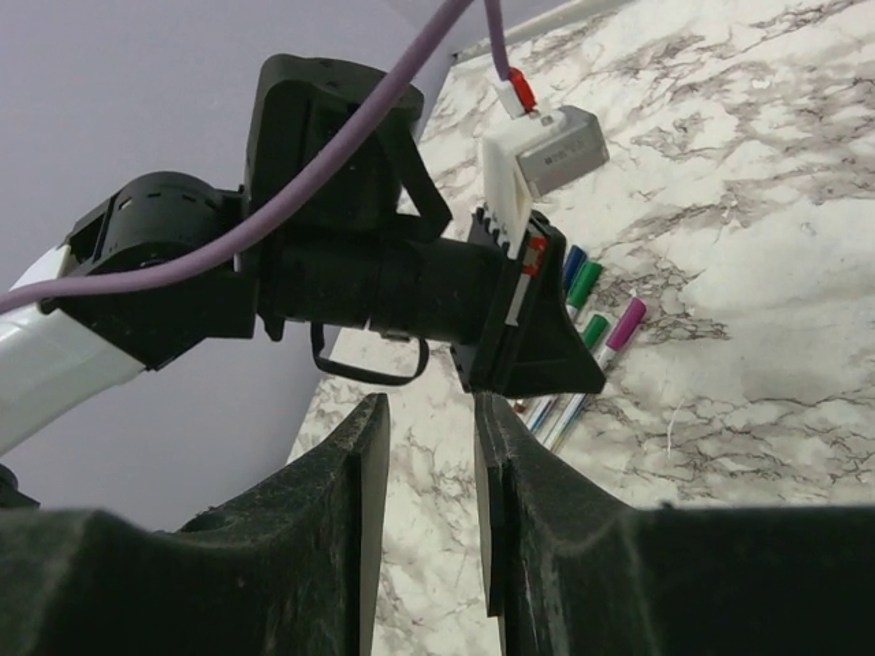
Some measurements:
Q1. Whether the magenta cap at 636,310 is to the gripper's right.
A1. Yes.

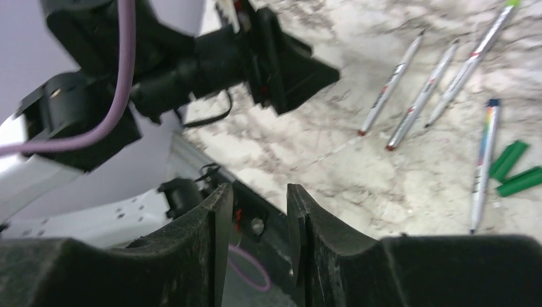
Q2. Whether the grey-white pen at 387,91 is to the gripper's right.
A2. Yes.

